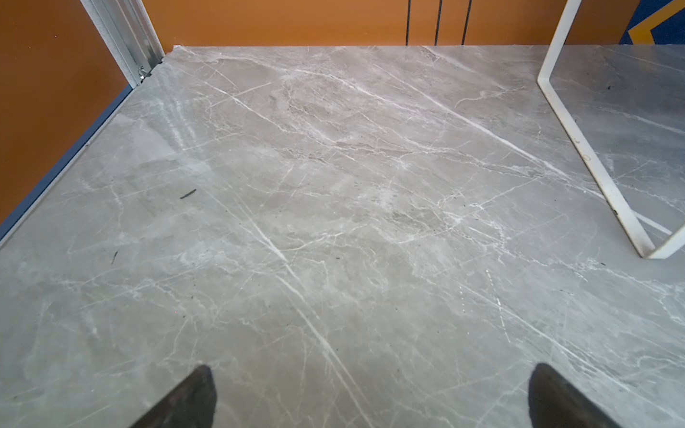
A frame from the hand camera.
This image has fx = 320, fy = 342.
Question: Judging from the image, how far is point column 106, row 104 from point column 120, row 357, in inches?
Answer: The Euclidean distance from point column 106, row 104 to point column 120, row 357 measures 13 in.

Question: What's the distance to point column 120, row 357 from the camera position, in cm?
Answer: Measured from the camera, point column 120, row 357 is 18 cm away.

